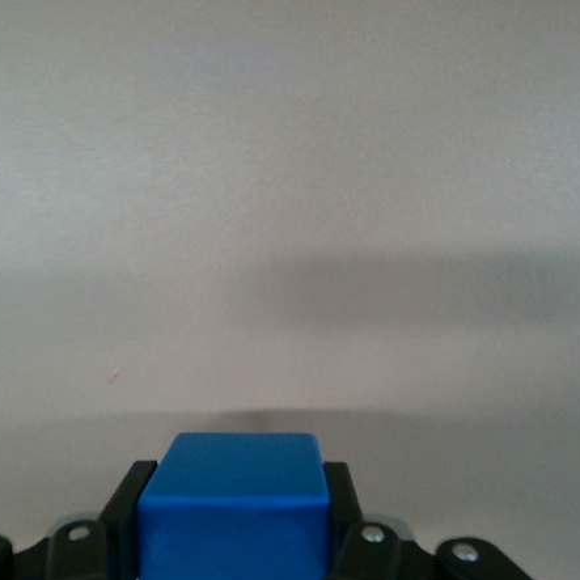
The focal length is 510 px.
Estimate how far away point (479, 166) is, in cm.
19.4
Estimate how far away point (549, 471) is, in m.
0.210
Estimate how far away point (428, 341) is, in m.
0.204
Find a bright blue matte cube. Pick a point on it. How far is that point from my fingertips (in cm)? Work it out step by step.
Where the fingertips would meet: at (243, 490), depth ≈ 16.4 cm
Bright blue matte cube: at (232, 519), depth ≈ 12.5 cm
Ahead = object depth - fingertip depth = 12.5 - 16.4 = -3.9 cm
Right of the fingertips ≈ 0.0 cm
Down from the fingertips ≈ -0.7 cm
Total distance = √(ahead² + right² + down²) = √((-3.9)² + 0.0² + (-0.7)²) = 4.0 cm
